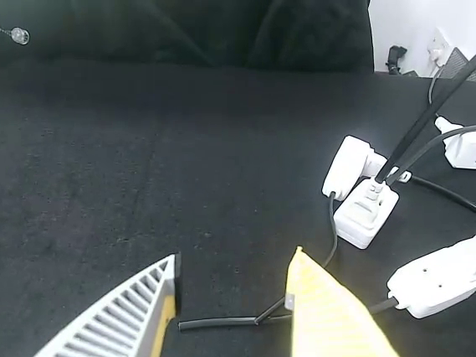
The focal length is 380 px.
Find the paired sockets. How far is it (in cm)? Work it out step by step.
Position in the image: (367, 216)
Endpoints: (346, 198), (383, 225)
Size in pixels = √((383 - 346)² + (225 - 198)²) = 46 px
Real size ≈ 3.0 cm
Depth = focal length × real size / size in pixels = 380 × 3.0 / 46 = 24.8 cm
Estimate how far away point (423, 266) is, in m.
0.241
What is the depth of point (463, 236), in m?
0.278
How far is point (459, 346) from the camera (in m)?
0.224
